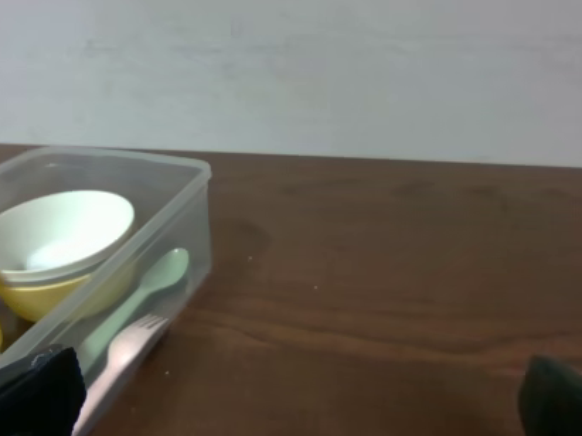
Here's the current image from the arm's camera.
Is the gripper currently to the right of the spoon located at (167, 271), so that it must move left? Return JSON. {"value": true}
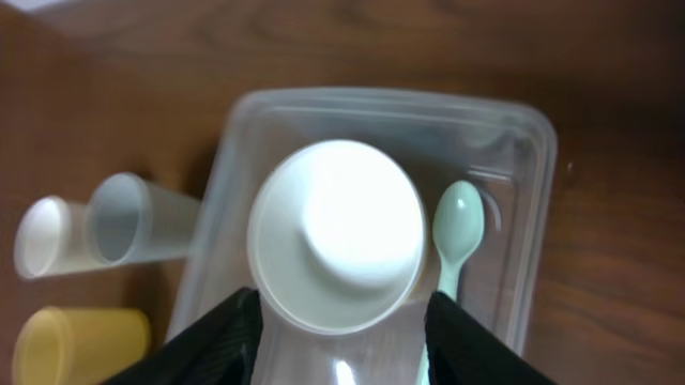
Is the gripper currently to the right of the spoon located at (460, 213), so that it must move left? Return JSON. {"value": false}
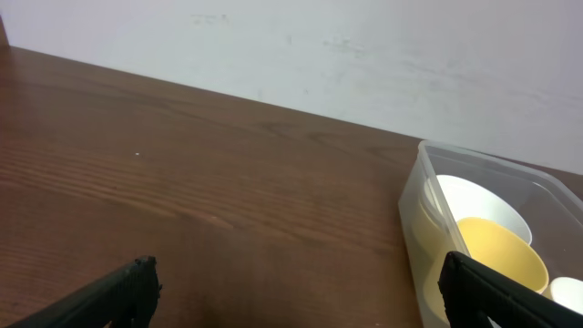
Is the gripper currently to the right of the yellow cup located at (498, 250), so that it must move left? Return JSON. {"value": false}
